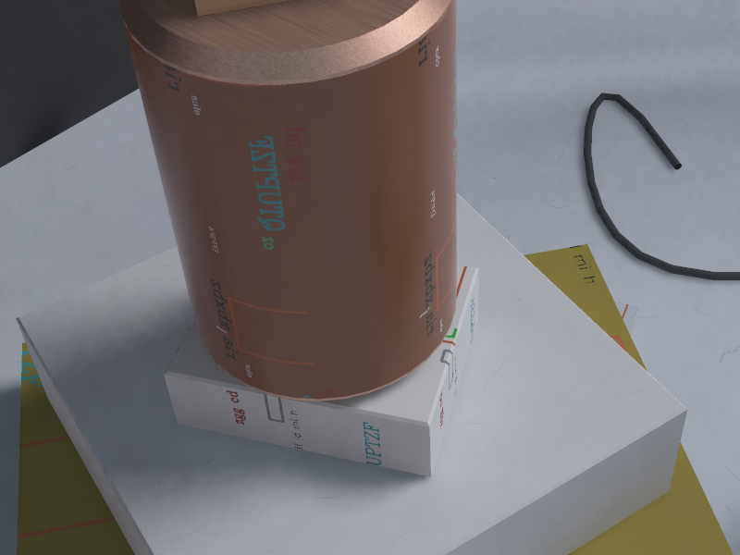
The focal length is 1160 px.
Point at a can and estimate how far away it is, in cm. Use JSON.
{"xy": [308, 182], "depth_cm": 25.0}
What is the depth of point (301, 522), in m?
0.311
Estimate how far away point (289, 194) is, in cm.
25.2
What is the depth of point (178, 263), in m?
0.383
